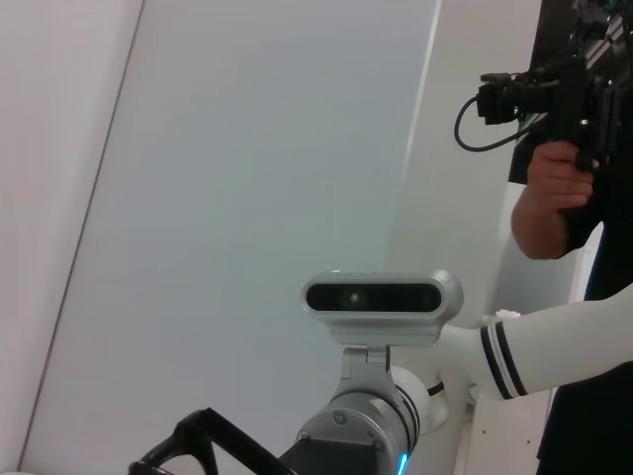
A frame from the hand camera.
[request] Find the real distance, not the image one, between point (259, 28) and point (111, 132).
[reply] 9.4 inches
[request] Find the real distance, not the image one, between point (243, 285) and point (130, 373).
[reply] 7.0 inches
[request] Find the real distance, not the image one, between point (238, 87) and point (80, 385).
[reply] 16.8 inches
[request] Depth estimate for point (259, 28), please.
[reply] 31.4 inches
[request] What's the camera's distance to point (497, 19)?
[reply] 64.7 inches
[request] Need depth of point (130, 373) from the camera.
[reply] 29.5 inches
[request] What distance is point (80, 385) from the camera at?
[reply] 29.7 inches
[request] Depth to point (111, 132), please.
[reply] 31.4 inches
